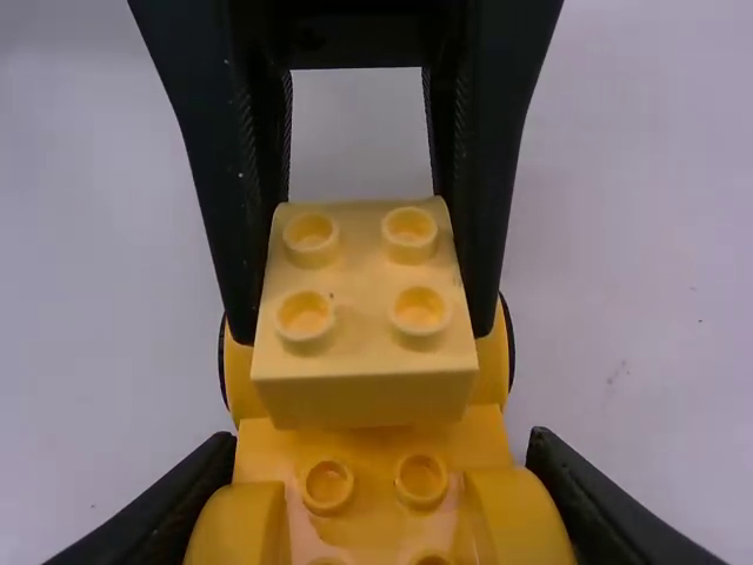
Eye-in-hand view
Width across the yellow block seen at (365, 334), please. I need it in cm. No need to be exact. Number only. 3
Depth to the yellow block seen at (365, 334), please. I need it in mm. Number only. 70
